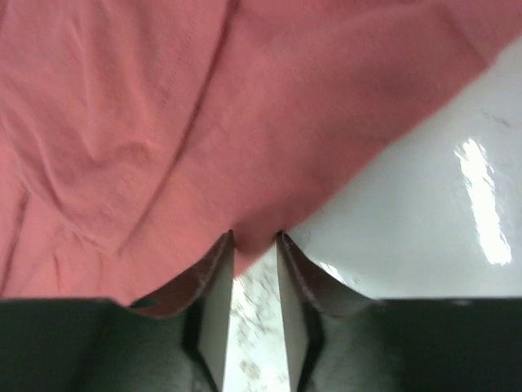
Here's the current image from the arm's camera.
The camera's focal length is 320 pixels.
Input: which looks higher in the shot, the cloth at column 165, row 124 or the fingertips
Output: The cloth at column 165, row 124 is higher in the shot.
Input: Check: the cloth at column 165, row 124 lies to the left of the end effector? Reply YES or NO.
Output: YES.
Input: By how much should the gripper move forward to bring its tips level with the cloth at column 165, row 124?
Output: The cloth at column 165, row 124 is 4.6 cm ahead.
